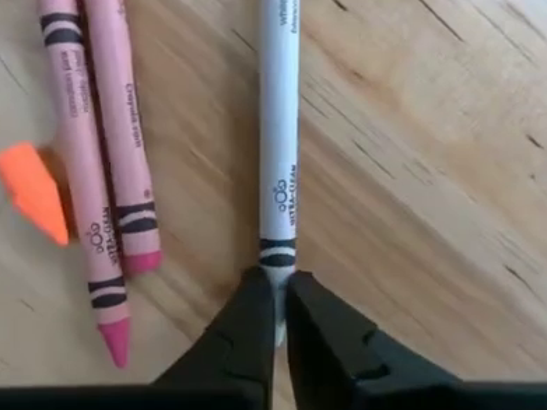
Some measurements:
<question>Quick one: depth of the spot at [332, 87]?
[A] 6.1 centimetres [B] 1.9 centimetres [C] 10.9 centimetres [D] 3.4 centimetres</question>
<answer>[C] 10.9 centimetres</answer>
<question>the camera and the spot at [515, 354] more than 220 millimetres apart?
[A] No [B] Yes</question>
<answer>[A] No</answer>
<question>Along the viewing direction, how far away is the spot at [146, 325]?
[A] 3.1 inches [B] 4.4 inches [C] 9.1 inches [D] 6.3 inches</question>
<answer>[B] 4.4 inches</answer>
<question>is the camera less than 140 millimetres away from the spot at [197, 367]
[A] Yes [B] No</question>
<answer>[A] Yes</answer>
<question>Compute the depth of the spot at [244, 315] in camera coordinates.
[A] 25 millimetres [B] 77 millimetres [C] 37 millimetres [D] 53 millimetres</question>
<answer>[B] 77 millimetres</answer>
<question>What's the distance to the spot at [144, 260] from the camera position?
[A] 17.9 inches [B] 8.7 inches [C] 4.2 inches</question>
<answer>[C] 4.2 inches</answer>
